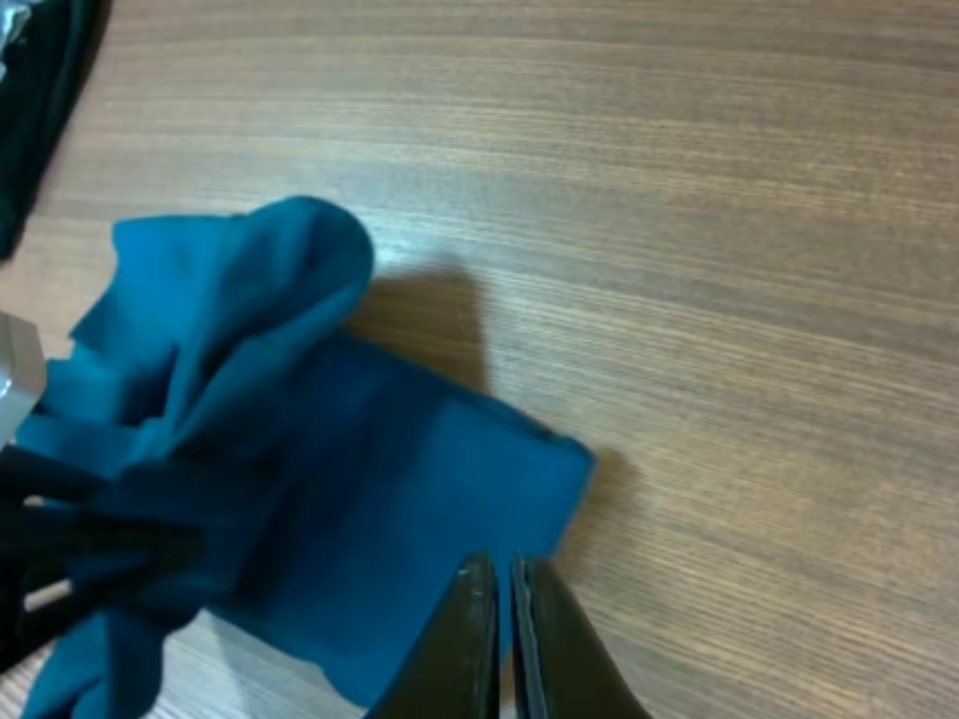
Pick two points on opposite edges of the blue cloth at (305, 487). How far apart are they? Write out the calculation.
Real size: about 22.1 cm
Edges: (299, 198), (310, 660)
Size in pixels = sqrt((310 - 299)^2 + (660 - 198)^2) = 462 px
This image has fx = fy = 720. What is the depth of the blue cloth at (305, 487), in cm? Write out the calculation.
Distance = focal length * real size / size in pixels = 720 * 22.1 / 462 = 34.4 cm
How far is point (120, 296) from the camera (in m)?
0.368
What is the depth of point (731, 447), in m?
0.316
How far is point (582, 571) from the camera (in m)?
0.328
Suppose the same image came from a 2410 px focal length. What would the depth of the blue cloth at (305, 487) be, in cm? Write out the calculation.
Distance = focal length * real size / size in pixels = 2410 * 22.1 / 462 = 115.3 cm
